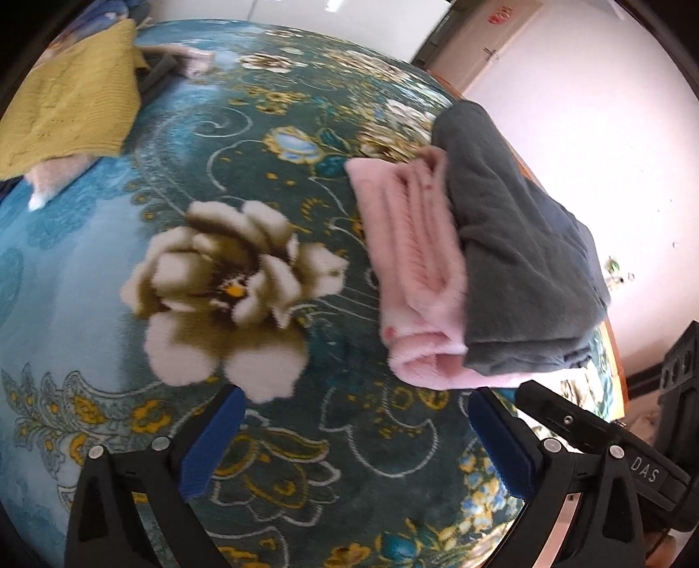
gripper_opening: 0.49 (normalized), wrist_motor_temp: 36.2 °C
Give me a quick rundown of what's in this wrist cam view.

The gripper is open above a bed-like surface covered in a blue-green floral fabric. A pink and a dark grey folded item sit together on the right, and a pile of clothes with a mustard yellow knit on top is at the upper left. A pale wall and a door are in the background.

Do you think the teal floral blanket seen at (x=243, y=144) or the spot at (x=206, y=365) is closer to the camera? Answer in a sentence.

In the comparison between the teal floral blanket seen at (x=243, y=144) and the spot at (x=206, y=365), the closer to the camera is the spot at (x=206, y=365).

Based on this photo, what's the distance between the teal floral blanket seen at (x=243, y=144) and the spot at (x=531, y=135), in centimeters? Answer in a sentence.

The real-world distance between the teal floral blanket seen at (x=243, y=144) and the spot at (x=531, y=135) is approximately 216.9 cm.

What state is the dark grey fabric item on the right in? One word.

Folded

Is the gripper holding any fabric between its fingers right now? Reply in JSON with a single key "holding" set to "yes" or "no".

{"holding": "no"}

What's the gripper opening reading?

0.49 (normalized)

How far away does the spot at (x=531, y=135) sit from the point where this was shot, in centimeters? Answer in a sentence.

The camera is separated from the spot at (x=531, y=135) by 138.8 cm.

